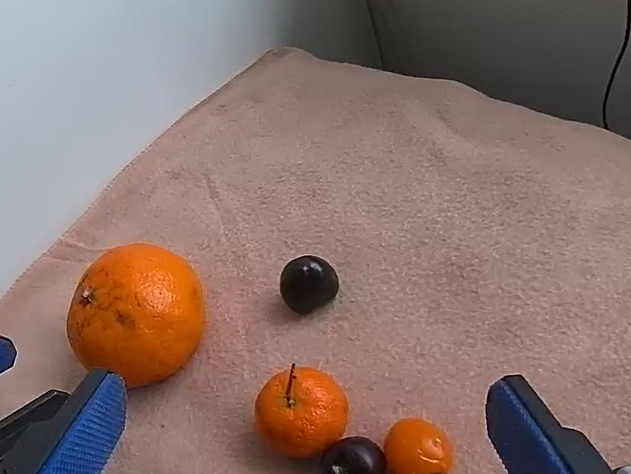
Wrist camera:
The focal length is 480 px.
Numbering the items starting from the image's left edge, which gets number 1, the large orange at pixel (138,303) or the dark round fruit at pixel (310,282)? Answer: the large orange
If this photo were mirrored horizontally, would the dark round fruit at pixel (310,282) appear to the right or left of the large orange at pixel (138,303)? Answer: left
